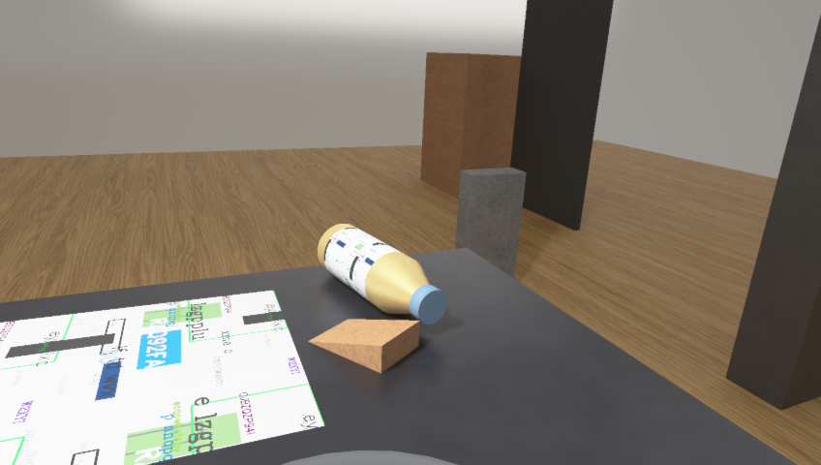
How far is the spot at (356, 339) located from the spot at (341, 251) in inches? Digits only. 4.8
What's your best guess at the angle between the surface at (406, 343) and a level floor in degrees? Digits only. 90
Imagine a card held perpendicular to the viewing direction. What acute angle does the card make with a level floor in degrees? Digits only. 72
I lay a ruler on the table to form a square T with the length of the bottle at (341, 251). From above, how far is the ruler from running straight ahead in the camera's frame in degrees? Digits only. 55
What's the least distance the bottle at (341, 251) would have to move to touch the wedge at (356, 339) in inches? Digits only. 0.3
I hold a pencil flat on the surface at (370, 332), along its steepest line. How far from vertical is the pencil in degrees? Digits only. 73
